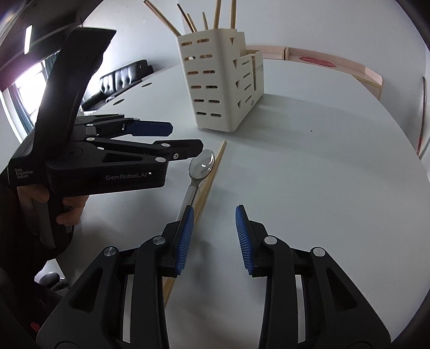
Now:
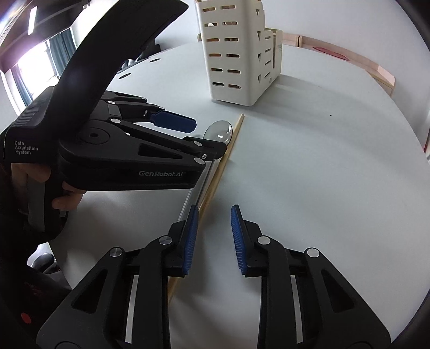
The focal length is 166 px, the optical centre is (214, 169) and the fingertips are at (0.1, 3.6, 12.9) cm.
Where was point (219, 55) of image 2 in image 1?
[200, 86]
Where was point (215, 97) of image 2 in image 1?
[201, 125]
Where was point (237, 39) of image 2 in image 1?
[214, 71]
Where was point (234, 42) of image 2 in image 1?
[212, 74]
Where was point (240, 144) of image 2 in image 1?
[222, 171]
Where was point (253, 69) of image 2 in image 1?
[231, 98]
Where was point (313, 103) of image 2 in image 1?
[295, 120]
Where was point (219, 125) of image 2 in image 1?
[202, 155]
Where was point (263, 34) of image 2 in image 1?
[240, 61]
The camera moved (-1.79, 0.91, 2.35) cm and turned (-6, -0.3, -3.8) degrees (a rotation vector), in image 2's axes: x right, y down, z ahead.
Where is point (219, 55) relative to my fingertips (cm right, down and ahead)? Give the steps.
Same point in image 1: (200, 86)
Lens distortion: too large to triangulate
Depth ≈ 18.7 cm
Right of the camera ≈ 0.7 cm
Down from the camera ≈ -15.6 cm
From the fingertips = (right, down, depth) - fingertips = (0.7, -15.6, 18.7) - (0.1, 3.6, 12.9) = (0.6, -19.2, 5.8) cm
Between the fingers? no
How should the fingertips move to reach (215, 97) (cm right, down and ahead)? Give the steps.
Same point in image 1: (201, 125)
Lens distortion: too large to triangulate
Depth ≈ 24.8 cm
Right of the camera ≈ 0.3 cm
Down from the camera ≈ -11.5 cm
From the fingertips = (right, down, depth) - fingertips = (0.3, -11.5, 24.8) - (0.1, 3.6, 12.9) = (0.2, -15.1, 11.9) cm
Between the fingers? no
